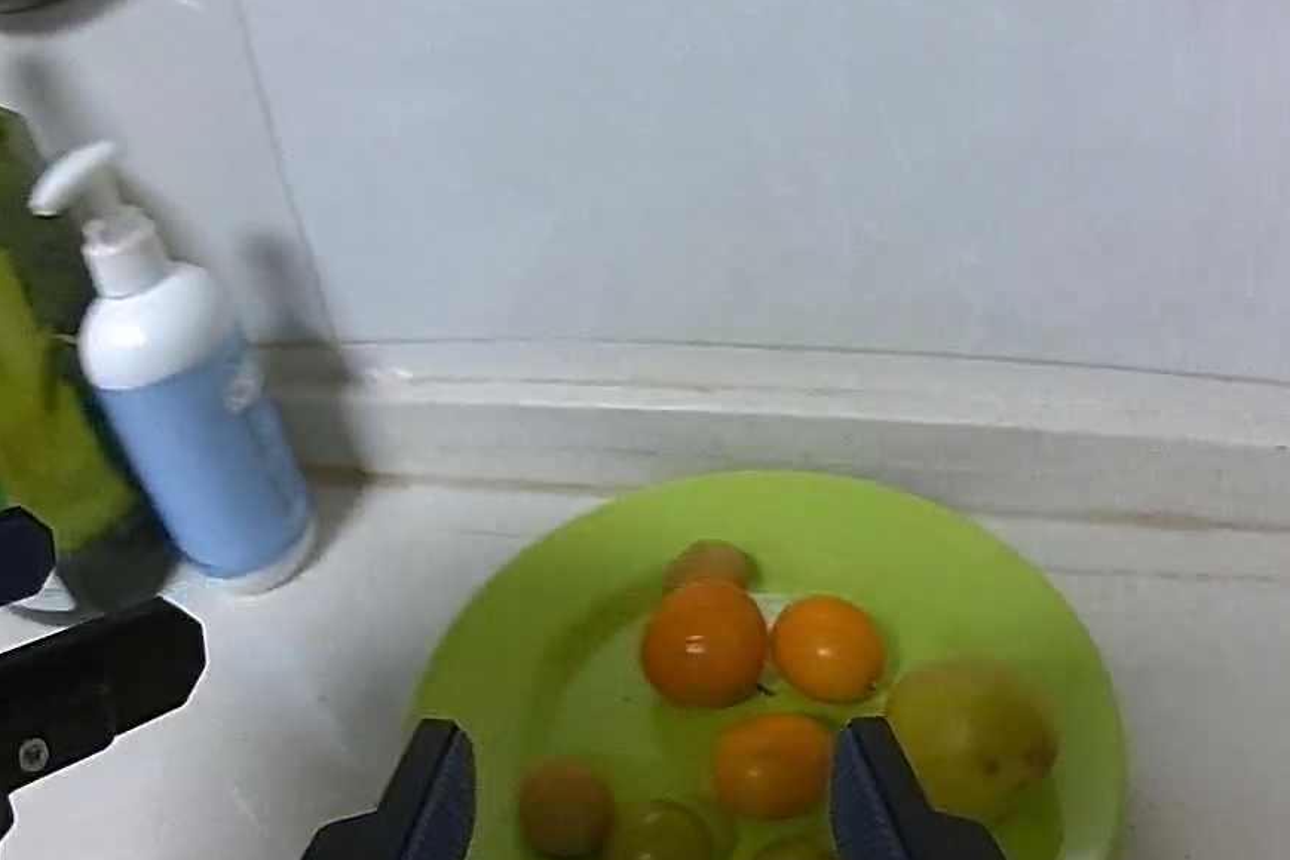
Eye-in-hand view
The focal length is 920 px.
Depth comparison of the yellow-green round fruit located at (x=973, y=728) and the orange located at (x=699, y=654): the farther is the orange.
